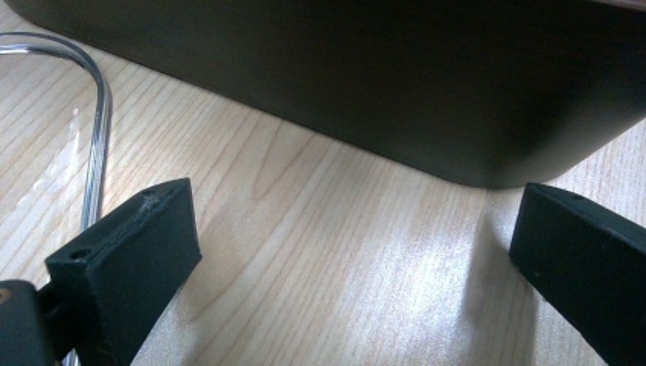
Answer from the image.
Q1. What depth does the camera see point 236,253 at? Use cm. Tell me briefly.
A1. From the viewpoint of this photo, point 236,253 is 9.5 cm away.

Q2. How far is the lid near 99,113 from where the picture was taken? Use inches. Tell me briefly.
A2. From where the picture was taken, the lid near 99,113 is about 4.5 in away.

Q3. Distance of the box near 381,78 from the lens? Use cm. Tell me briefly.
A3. From the lens, the box near 381,78 is about 7.9 cm away.

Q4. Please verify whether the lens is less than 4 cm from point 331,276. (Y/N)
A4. N

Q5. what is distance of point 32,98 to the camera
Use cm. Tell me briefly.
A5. Seen from the camera, point 32,98 lies at a depth of 11.8 cm.

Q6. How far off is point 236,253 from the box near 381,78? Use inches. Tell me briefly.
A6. The segment joining the box near 381,78 and point 236,253 has a length of 2.4 in.

